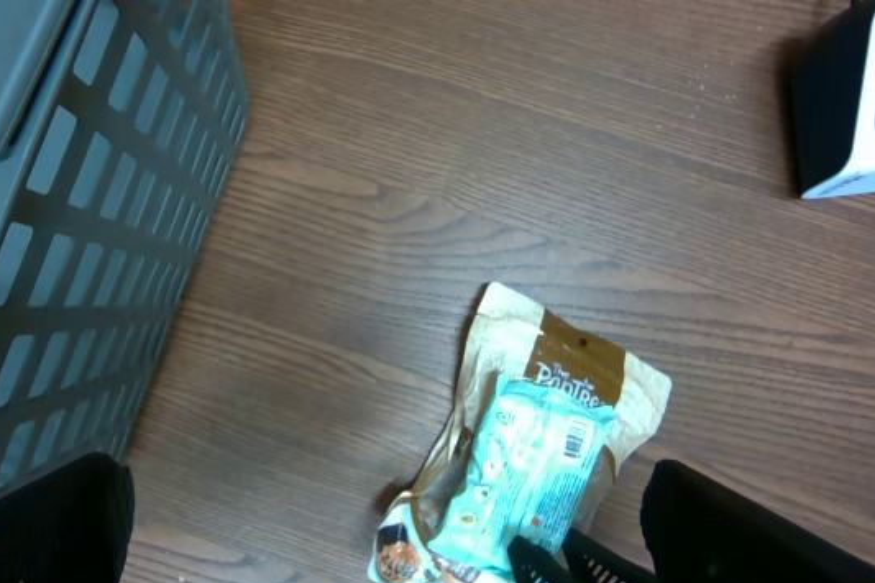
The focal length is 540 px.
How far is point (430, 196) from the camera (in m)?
0.395
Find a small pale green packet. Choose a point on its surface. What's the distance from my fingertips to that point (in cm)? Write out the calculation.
Where the fingertips would meet: at (373, 485), depth ≈ 9.5 cm
Small pale green packet: at (542, 432), depth ≈ 33.4 cm
Forward = object depth − fingertip depth = 33.4 − 9.5 = 23.9 cm
Right of the fingertips ≈ 10.4 cm
Down from the fingertips ≈ 5.2 cm
Total distance = √(forward² + right² + down²) = √(23.9² + 10.4² + 5.2²) = 26.6 cm
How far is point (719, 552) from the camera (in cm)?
7.5
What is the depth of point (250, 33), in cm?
40.0
